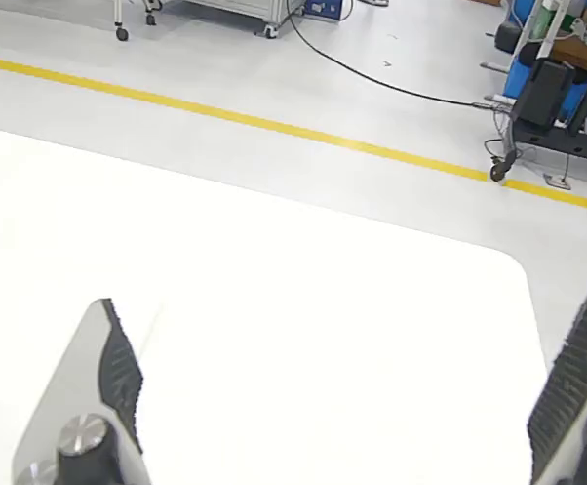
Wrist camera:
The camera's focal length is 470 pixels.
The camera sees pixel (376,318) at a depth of 0.40 m.
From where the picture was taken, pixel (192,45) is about 2.77 m away.
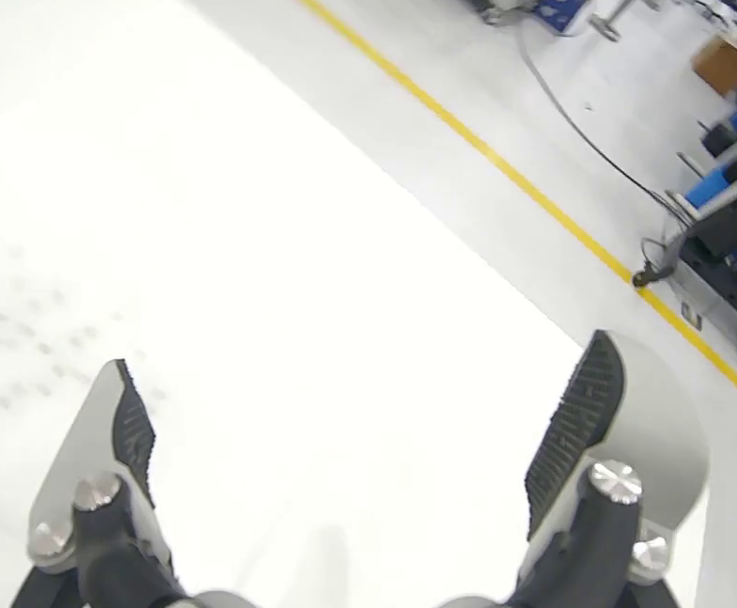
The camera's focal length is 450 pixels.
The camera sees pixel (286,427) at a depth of 0.27 m.
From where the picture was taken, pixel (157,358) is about 0.25 m away.
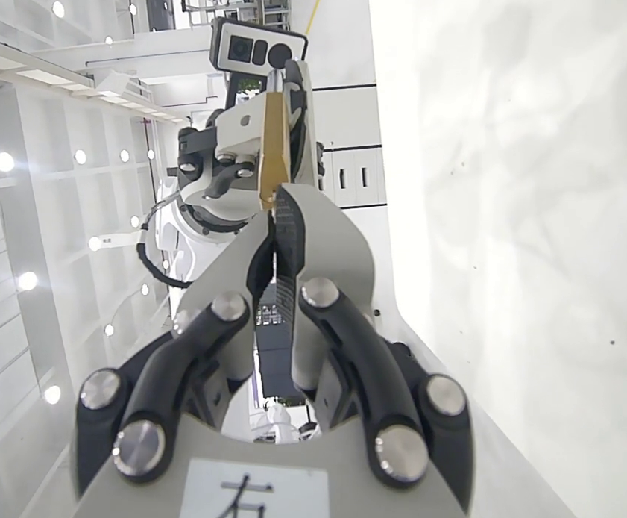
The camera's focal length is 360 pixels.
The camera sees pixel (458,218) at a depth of 0.38 m.
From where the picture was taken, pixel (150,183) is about 6.66 m away.
